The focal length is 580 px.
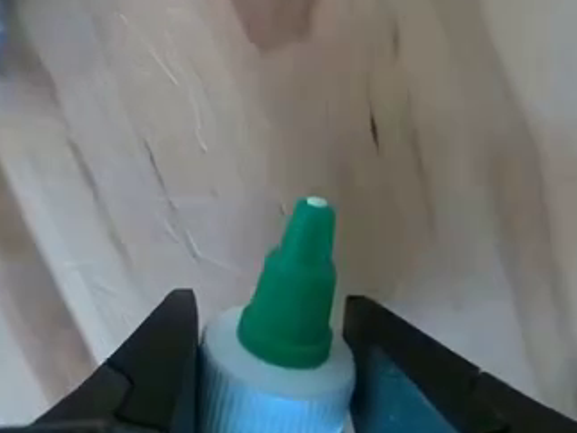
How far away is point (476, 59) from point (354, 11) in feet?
0.076

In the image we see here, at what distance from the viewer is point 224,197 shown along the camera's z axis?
0.116 metres

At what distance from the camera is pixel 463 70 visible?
4.17 inches

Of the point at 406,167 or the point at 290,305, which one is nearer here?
the point at 290,305

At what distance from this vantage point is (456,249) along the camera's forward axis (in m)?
0.114

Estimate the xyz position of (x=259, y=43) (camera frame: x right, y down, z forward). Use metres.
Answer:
(-0.006, -0.032, 0.108)

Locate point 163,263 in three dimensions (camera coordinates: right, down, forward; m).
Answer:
(-0.027, 0.010, 0.121)

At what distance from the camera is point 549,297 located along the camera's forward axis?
0.378ft

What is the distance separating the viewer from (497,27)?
0.340 ft

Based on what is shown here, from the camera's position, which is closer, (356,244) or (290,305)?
(290,305)

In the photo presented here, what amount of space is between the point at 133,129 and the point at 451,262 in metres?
0.068

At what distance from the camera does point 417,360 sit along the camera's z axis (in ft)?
0.264

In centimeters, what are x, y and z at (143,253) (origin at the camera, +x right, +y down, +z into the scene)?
(-3.1, 0.8, 12.1)

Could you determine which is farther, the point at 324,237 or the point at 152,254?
the point at 152,254

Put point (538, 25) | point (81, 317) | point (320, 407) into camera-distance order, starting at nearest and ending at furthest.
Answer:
point (320, 407) → point (538, 25) → point (81, 317)

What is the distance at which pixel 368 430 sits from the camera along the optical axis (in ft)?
0.288

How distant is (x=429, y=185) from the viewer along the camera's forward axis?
112 mm

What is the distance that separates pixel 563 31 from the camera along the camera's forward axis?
0.337 ft

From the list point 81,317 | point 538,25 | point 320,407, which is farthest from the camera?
point 81,317

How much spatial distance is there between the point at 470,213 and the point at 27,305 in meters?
0.097

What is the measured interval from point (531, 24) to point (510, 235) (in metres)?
0.038

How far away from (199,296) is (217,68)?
47mm

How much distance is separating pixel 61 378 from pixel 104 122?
61 millimetres
